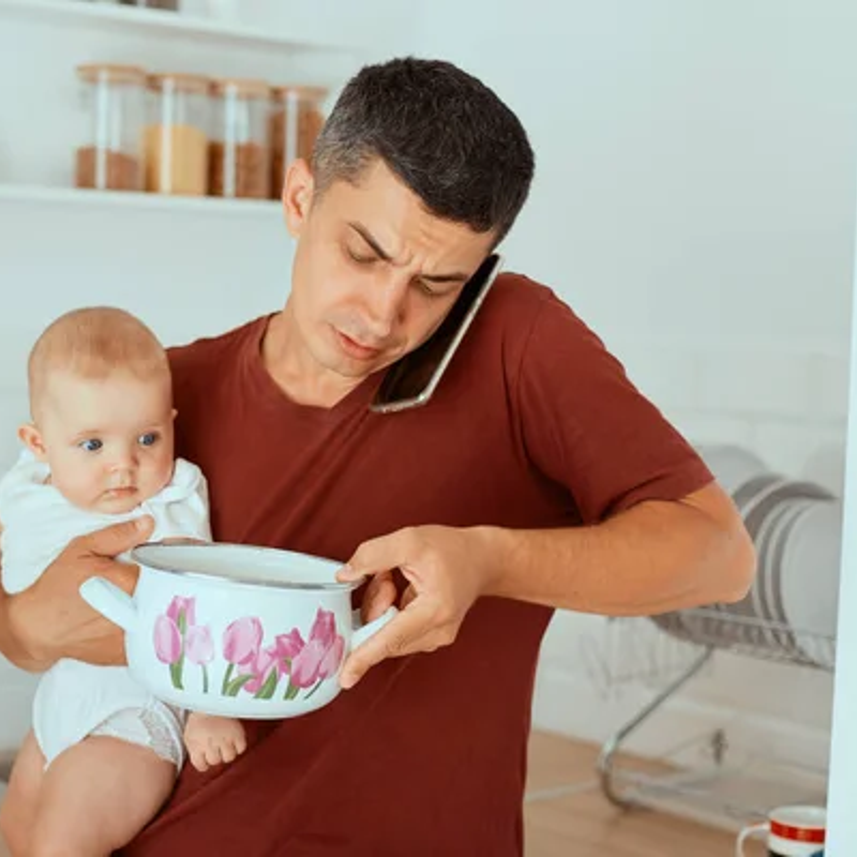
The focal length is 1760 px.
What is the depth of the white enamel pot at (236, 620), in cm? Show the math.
Endpoints: (80, 586), (386, 624)
Physical span ≈ 20.0 cm
Span in pixels = √((386 - 80)² + (624 - 586)²) = 308 px
Distance from the camera = focal length · physical span / span in pixels = 1760 · 20.0 / 308 = 114.3 cm
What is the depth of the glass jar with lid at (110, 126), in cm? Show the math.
Endpoints: (111, 63), (109, 189)
Physical span ≈ 19.6 cm
Span in pixels = √((111 - 109)² + (189 - 63)²) = 126 px
Distance from the camera = focal length · physical span / span in pixels = 1760 · 19.6 / 126 = 273.8 cm
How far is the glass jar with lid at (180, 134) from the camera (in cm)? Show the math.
Endpoints: (177, 73), (176, 194)
Physical span ≈ 19.0 cm
Span in pixels = √((177 - 176)² + (194 - 73)²) = 121 px
Distance from the camera = focal length · physical span / span in pixels = 1760 · 19.0 / 121 = 276.4 cm
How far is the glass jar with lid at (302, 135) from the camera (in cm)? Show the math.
Endpoints: (281, 86), (278, 199)
Physical span ≈ 18.6 cm
Span in pixels = √((281 - 278)² + (199 - 86)²) = 113 px
Distance from the camera = focal length · physical span / span in pixels = 1760 · 18.6 / 113 = 289.7 cm
